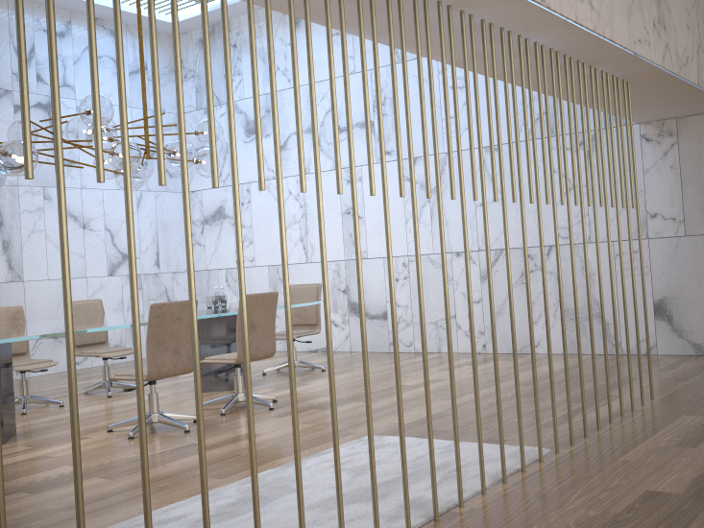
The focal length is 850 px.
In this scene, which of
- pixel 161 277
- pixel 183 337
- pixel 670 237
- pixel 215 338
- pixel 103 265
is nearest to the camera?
pixel 183 337

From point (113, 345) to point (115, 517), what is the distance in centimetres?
812

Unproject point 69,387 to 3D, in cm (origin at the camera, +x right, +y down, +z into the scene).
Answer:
(-78, 34, 231)

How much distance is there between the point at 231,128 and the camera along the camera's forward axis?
9.52 feet

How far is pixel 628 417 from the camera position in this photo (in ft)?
19.8

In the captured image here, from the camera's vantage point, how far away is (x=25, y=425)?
713cm

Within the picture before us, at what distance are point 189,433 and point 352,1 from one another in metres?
3.55

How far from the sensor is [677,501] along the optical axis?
4.01 m

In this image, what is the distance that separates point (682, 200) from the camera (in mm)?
9140

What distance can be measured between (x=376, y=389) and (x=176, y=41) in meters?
5.73

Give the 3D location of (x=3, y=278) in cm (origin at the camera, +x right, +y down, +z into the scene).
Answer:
(-444, 19, 1062)

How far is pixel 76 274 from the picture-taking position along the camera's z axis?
11.5 metres

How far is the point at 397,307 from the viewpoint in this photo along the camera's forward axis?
11181 millimetres

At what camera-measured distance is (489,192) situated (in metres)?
10.4

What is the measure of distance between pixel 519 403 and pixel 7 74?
878 centimetres

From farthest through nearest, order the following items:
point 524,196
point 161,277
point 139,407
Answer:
point 161,277, point 524,196, point 139,407

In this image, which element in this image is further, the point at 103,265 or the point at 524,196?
the point at 103,265

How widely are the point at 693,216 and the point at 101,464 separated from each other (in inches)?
259

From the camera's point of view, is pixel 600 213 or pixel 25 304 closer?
pixel 600 213

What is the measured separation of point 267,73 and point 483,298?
4.62 m

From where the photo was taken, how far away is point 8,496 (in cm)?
474

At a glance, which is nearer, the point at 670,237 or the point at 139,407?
the point at 139,407

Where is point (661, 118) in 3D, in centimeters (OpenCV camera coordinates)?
(324, -153, 911)
